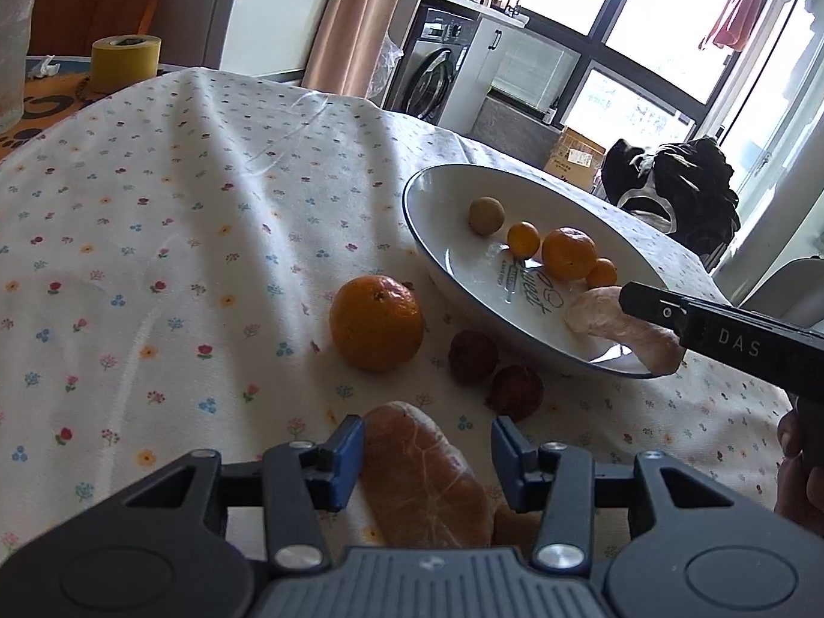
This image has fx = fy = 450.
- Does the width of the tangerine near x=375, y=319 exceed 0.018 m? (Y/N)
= Y
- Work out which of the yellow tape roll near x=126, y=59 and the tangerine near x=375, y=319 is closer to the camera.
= tangerine
